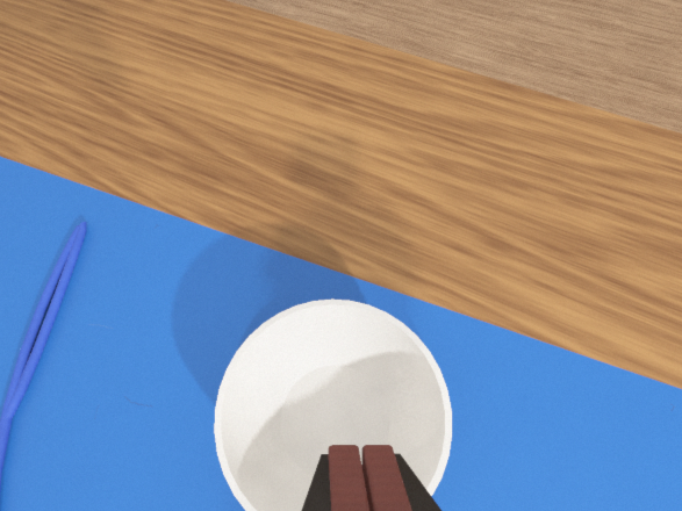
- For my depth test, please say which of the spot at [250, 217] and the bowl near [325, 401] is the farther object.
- the spot at [250, 217]
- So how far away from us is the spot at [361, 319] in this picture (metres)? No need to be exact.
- 0.24 metres
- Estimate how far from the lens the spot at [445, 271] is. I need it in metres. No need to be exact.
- 0.28 metres
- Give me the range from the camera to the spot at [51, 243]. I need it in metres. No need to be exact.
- 0.30 metres
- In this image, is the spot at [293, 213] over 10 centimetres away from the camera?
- yes
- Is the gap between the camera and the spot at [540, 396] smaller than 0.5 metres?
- yes
